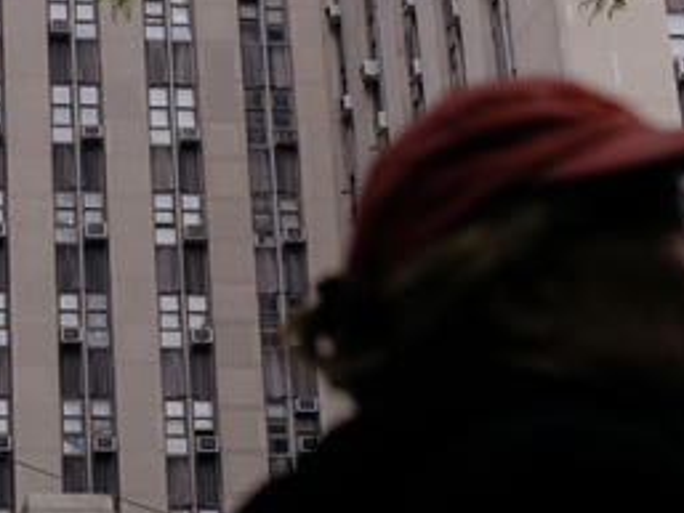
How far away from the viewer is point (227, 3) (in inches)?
2336

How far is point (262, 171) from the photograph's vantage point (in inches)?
2280

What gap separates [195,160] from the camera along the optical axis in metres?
57.2

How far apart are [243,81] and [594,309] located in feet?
189

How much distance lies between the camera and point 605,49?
37683mm

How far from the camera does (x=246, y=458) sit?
52.5 meters

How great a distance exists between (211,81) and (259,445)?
1381 centimetres

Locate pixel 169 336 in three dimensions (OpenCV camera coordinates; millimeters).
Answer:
(-5886, 2713, 54278)

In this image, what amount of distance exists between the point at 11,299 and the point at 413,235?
5279 centimetres

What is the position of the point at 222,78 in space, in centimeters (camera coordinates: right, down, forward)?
(-436, -644, 5826)

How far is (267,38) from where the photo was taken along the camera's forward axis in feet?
196

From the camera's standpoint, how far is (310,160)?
58.1 m

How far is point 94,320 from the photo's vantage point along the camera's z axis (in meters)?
53.8

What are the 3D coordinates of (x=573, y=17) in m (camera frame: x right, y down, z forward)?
(5.22, -5.44, 37.90)

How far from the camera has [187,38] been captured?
5850cm
